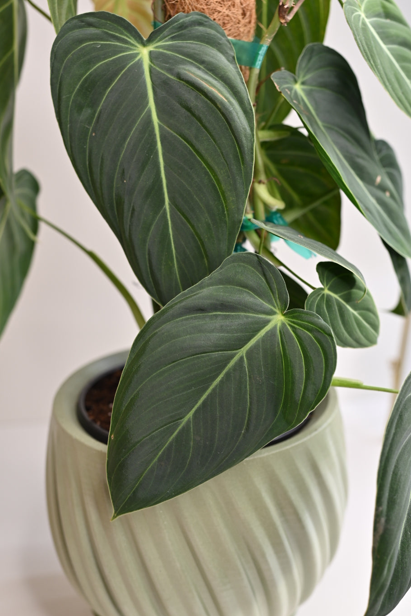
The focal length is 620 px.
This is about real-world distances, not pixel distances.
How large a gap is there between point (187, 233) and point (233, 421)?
17 cm

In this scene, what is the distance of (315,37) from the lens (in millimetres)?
797

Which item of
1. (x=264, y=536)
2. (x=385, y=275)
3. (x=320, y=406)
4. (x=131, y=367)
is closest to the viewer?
(x=131, y=367)

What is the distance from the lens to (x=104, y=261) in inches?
52.9

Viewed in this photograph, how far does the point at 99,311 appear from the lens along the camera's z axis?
4.57 feet

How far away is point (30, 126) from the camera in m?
1.20

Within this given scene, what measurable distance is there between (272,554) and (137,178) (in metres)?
0.43

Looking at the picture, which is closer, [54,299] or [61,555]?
[61,555]

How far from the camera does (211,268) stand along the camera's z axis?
55 centimetres

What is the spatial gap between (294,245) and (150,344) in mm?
219

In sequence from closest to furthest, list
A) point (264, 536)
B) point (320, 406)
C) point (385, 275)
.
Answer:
1. point (264, 536)
2. point (320, 406)
3. point (385, 275)

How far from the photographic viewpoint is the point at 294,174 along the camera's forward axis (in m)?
0.88

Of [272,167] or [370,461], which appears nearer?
[272,167]

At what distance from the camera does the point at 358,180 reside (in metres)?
0.70

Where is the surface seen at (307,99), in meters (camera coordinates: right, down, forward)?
(0.11, -0.23, 0.67)

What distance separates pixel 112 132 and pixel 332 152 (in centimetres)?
25

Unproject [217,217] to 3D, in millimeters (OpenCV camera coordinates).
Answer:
(10, -77, 530)

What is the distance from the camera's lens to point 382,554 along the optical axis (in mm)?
457

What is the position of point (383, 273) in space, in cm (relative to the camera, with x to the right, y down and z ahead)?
(43, -8, 150)

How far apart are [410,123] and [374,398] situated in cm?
66

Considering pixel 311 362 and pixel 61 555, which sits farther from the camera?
pixel 61 555

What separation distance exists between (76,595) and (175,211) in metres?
0.73

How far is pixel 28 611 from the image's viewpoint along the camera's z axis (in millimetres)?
952
